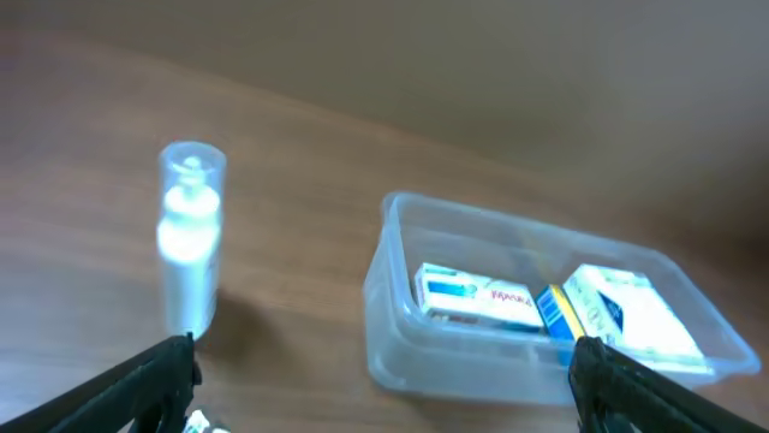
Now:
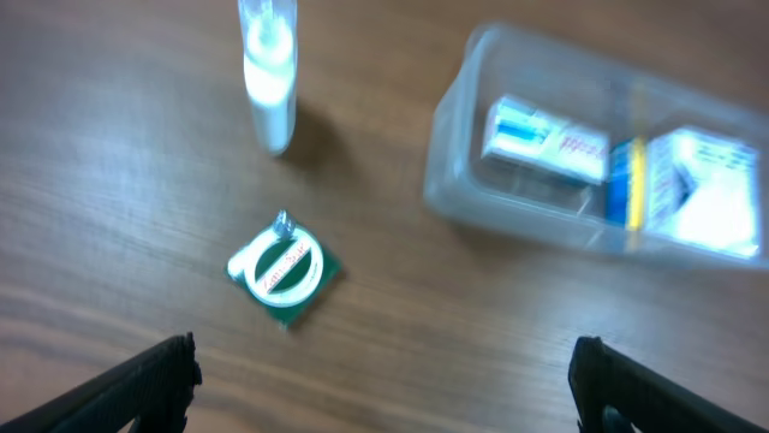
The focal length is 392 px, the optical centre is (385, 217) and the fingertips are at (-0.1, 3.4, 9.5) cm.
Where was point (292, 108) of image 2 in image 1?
[213, 278]
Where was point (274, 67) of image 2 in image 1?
[196, 221]
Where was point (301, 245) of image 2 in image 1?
out of view
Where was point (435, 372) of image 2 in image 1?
out of view
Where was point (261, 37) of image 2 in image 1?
[183, 192]
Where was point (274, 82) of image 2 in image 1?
[195, 238]
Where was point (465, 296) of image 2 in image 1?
out of view
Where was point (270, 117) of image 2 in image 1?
[187, 276]
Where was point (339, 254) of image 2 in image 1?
out of view
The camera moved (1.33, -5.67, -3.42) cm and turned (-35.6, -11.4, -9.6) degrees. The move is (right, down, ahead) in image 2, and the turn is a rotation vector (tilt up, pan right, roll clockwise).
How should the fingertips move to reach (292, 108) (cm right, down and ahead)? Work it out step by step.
Match in image 1: (213, 278)
Lens distortion: small
With the camera's turn undone = (213, 278) rotated by (35.6, 11.4, 9.6) degrees = (300, -2)
Shift in y = -2 - 108 = -110 px
Pixels from centre = -2 - 217 = -219 px
Depth = (focal length * move down - pixels from centre * move ahead) / shift = (392 * (-5.67) - (-219) * (-3.42)) / (-110) = (-2222.64 - 748.98) / (-110) = -2971.62 / (-110) = 27.0 cm
Right of the camera = (x - centre x) * depth / focal length = (292 - 385) * 27.0 / 392 = -6.4 cm
Down from the camera = (y - centre y) * depth / focal length = (108 - 217) * 27.0 / 392 = -7.5 cm
From the fingertips = (right, down, depth) - fingertips = (-6.4, -7.5, 27.0) - (-0.1, 3.4, 9.5) = (-6.3, -10.9, 17.5) cm
If I closed now, would that point be between the fingertips? no
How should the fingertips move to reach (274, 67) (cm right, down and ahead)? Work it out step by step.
Match in image 1: (196, 221)
Lens distortion: small
With the camera's turn undone = (196, 221) rotated by (35.6, 11.4, 9.6) degrees = (279, -79)
Shift in y = -79 - 67 = -146 px
Pixels from centre = -79 - 217 = -296 px
Depth = (focal length * move down - pixels from centre * move ahead) / shift = (392 * (-5.67) - (-296) * (-3.42)) / (-146) = (-2222.64 - 1012.32) / (-146) = -3234.96 / (-146) = 22.2 cm
Right of the camera = (x - centre x) * depth / focal length = (274 - 385) * 22.2 / 392 = -6.3 cm
Down from the camera = (y - centre y) * depth / focal length = (67 - 217) * 22.2 / 392 = -8.5 cm
From the fingertips = (right, down, depth) - fingertips = (-6.3, -8.5, 22.2) - (-0.1, 3.4, 9.5) = (-6.2, -11.9, 12.7) cm
If I closed now, would that point be between the fingertips? no
